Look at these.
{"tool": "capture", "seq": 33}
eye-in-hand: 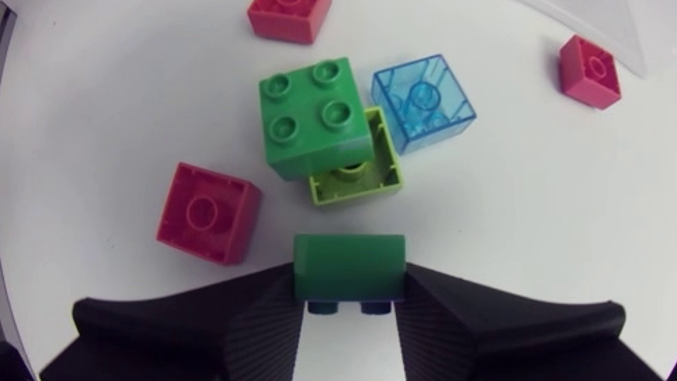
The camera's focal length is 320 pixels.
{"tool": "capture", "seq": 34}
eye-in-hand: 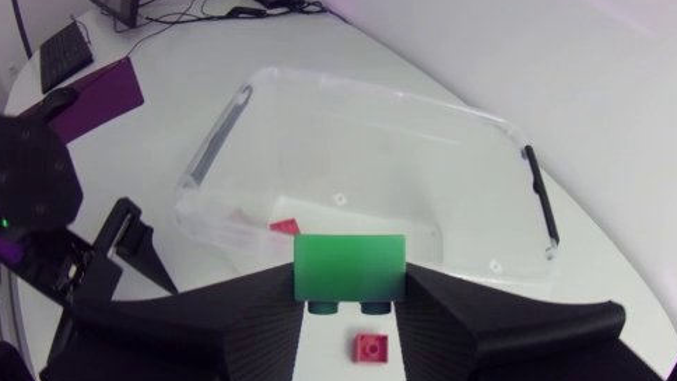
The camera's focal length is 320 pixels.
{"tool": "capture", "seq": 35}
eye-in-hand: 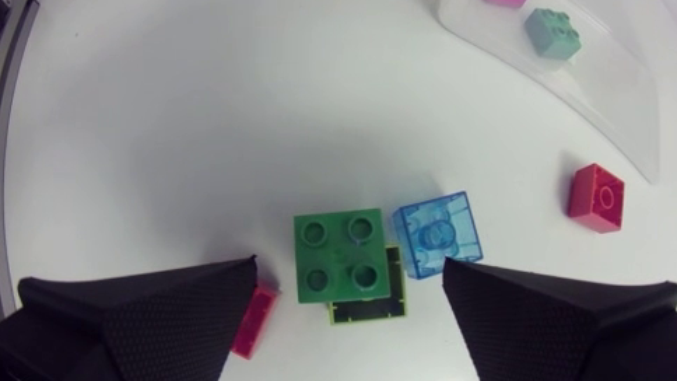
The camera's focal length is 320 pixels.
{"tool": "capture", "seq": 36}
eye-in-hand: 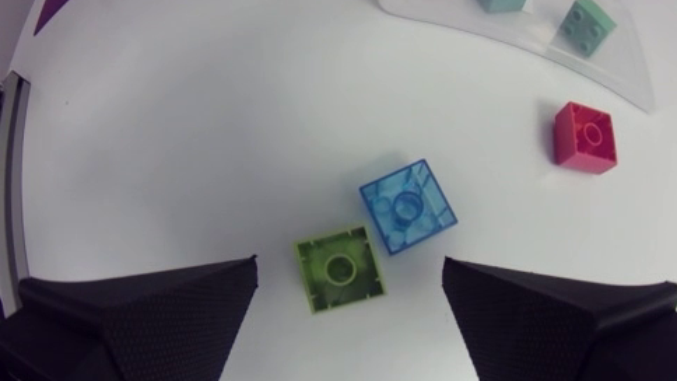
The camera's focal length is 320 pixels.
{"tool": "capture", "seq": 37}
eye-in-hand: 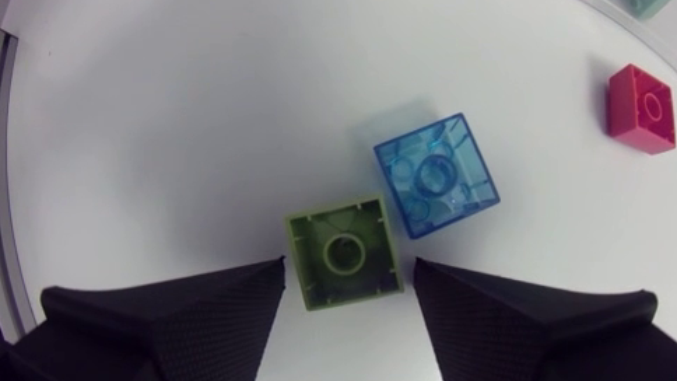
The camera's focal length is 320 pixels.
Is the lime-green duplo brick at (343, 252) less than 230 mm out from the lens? Yep
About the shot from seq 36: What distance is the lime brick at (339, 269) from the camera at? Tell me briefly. Maybe 129 mm.
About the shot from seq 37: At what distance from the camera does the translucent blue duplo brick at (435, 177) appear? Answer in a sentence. I'd say 96 mm.
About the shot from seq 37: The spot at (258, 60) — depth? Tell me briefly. Somewhere near 132 mm.
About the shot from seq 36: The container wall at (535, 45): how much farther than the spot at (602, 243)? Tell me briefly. Looks like 30 mm.
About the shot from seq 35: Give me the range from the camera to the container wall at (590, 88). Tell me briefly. Depth: 157 mm.
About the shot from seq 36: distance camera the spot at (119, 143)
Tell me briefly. Roughly 185 mm from the viewpoint.
